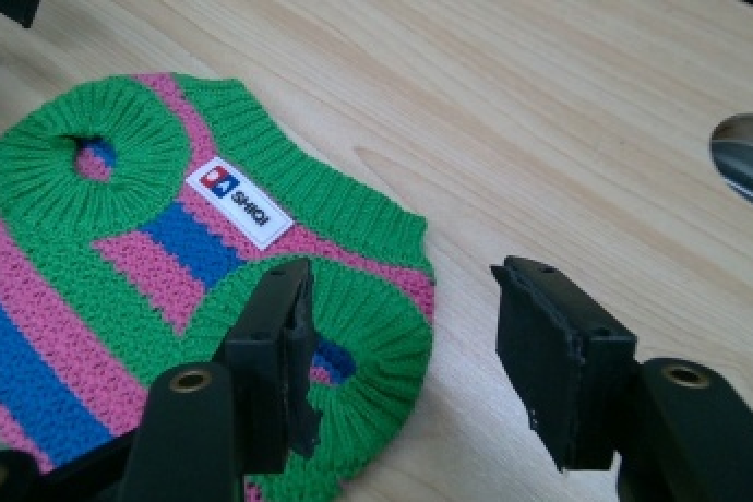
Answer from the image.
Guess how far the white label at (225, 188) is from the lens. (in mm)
155 millimetres

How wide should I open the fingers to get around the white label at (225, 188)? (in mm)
14 millimetres

